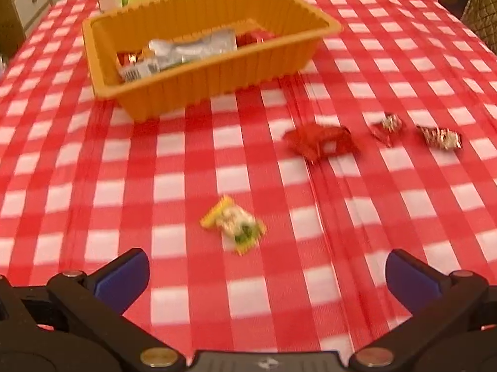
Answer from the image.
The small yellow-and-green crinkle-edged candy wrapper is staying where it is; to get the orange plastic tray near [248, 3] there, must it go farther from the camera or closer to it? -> closer
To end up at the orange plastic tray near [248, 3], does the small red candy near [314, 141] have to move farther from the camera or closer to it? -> farther
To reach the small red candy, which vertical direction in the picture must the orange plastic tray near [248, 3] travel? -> down
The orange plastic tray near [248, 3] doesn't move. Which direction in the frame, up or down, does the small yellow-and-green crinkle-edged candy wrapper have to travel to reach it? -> up
